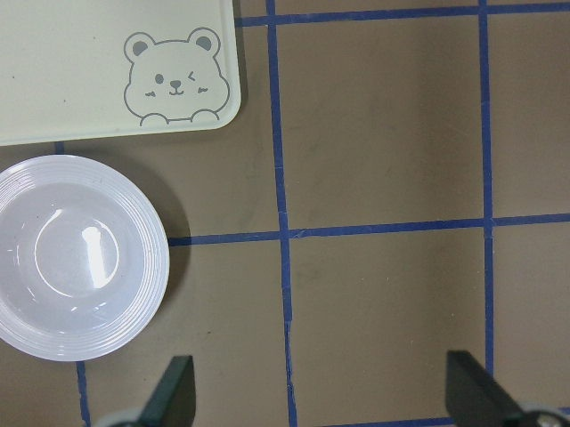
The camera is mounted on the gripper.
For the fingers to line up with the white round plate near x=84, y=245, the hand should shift 243 mm left.
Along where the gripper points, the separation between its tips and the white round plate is 308 mm.
